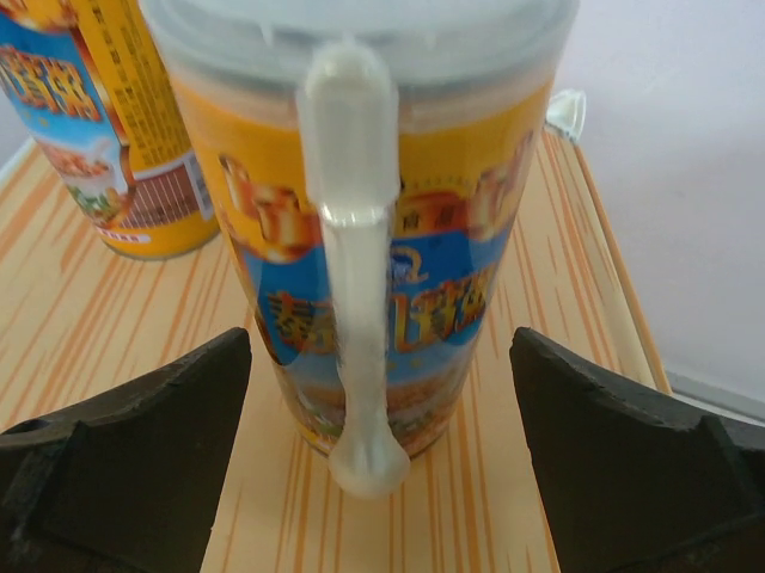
Prompt: If a person has spotted the can at column 84, row 76, is looking rightward in the picture the right advice for finding the pale lid at column 234, row 50?
Response: yes

Prompt: Reading the image from right to left, which do you come to first, the can at column 84, row 76 or the pale lid at column 234, row 50?
Response: the pale lid

